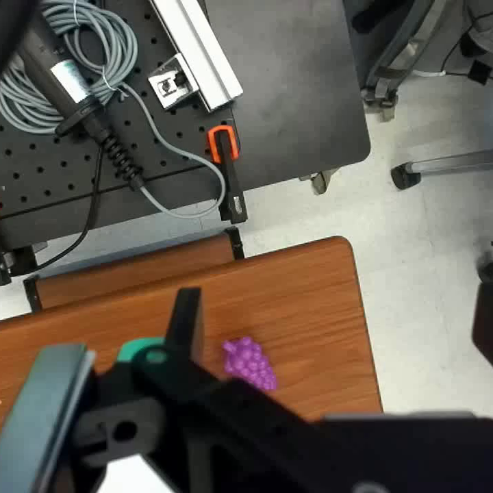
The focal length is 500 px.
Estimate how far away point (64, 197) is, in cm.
55.3
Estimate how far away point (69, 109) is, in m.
0.514
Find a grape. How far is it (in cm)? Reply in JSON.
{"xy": [251, 363], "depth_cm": 53.7}
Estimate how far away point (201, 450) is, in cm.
9.5
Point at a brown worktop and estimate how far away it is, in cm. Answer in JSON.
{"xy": [309, 308], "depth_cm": 57.2}
